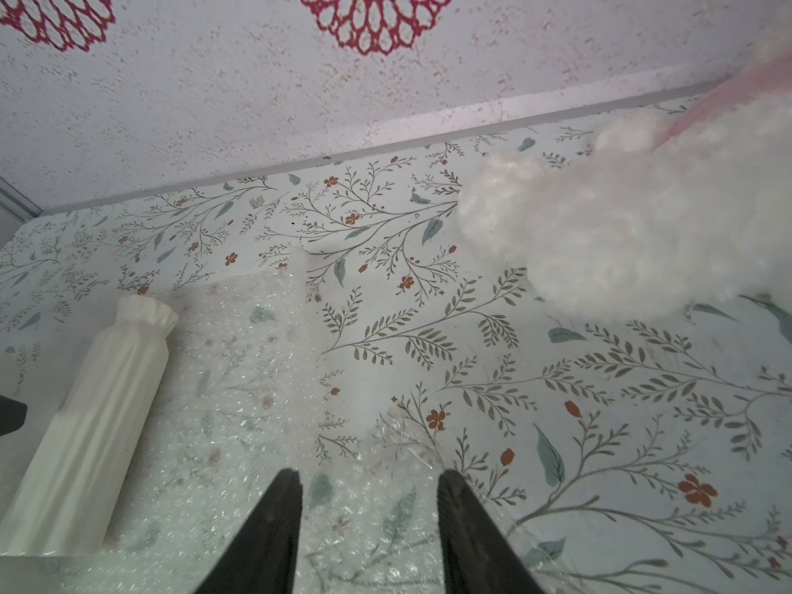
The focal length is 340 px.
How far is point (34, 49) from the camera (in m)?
0.427
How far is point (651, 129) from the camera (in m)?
0.264
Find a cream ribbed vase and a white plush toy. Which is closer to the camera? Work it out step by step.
Cream ribbed vase: at (60, 511), depth ≈ 24.4 cm
White plush toy: at (707, 207), depth ≈ 12.9 cm
Comparison: 12.9 < 24.4
Closer: white plush toy
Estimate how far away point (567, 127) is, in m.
0.351
